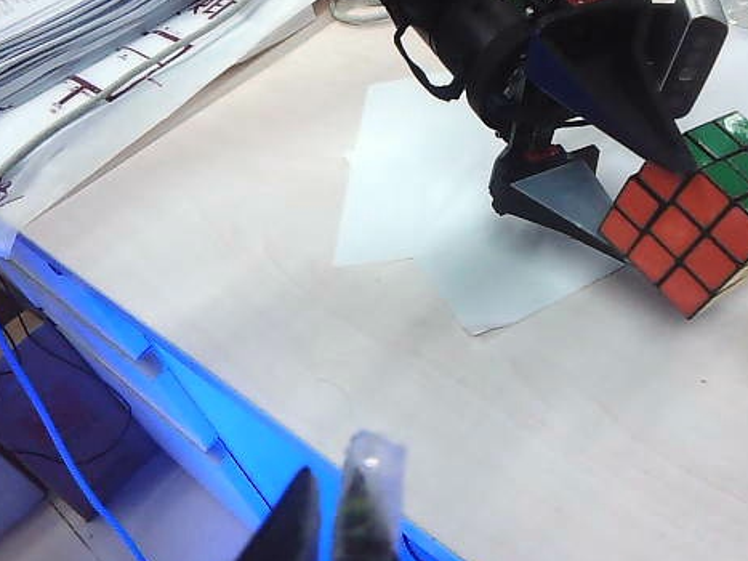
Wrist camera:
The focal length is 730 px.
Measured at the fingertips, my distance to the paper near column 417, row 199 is 387 mm.
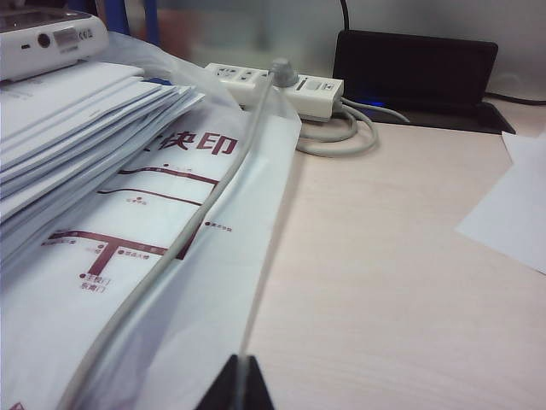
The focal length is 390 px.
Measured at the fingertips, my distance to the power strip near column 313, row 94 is 432 mm.
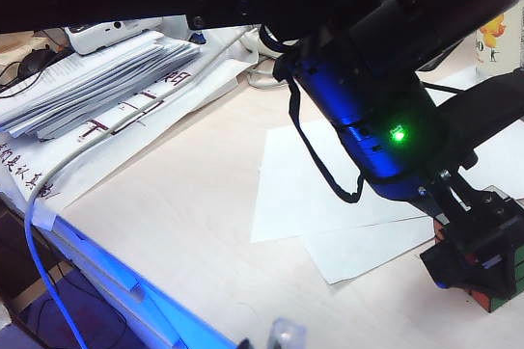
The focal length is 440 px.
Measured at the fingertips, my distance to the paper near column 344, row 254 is 314 mm.
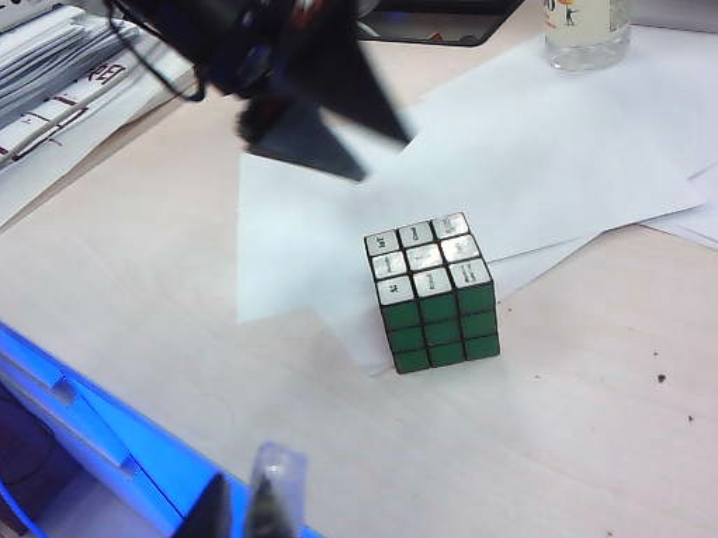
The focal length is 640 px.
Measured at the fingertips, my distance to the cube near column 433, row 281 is 242 mm.
